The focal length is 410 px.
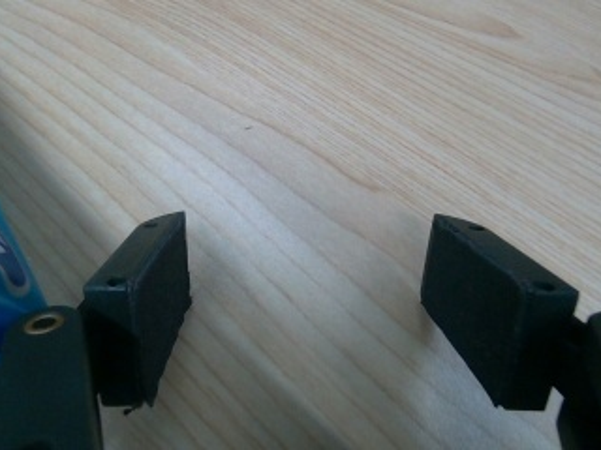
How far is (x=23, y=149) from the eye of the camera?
120mm

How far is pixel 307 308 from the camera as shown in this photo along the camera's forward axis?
107 millimetres

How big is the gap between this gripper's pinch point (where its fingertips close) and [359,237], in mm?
18

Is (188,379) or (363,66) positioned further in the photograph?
(363,66)

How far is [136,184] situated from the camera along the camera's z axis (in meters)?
0.118

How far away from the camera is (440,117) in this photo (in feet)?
0.462

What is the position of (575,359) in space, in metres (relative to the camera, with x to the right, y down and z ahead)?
(0.041, 0.020, 0.065)

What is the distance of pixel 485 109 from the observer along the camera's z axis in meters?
0.144

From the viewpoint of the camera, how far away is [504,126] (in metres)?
0.141

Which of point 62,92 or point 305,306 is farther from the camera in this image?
point 62,92

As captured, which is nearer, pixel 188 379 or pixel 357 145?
pixel 188 379

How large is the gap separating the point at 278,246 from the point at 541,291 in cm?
6.5

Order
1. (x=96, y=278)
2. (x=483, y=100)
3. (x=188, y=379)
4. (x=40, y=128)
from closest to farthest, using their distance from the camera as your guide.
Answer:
(x=96, y=278) < (x=188, y=379) < (x=40, y=128) < (x=483, y=100)

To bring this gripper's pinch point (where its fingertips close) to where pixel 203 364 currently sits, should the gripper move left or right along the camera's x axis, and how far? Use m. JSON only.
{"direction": "left", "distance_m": 0.023}

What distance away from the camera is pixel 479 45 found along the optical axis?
159 mm

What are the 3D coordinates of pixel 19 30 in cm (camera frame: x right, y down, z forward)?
(-10.4, -7.2, 14.2)

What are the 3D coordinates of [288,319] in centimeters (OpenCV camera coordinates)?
(-0.3, 2.4, 10.5)

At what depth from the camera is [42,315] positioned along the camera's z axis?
6.0 cm

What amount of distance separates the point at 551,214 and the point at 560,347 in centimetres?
7.2

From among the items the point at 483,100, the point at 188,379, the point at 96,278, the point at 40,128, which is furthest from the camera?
the point at 483,100

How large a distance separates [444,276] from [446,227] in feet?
0.033

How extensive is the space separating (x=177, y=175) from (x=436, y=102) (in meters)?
0.091

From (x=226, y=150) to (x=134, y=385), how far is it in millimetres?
79

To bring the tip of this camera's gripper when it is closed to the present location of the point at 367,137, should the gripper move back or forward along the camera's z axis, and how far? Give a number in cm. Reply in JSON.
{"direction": "forward", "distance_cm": 2.1}

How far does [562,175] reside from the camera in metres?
0.134

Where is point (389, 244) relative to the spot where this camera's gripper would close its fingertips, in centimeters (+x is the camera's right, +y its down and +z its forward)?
(2.6, -0.1, 0.5)

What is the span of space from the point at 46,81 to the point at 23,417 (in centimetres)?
12.7
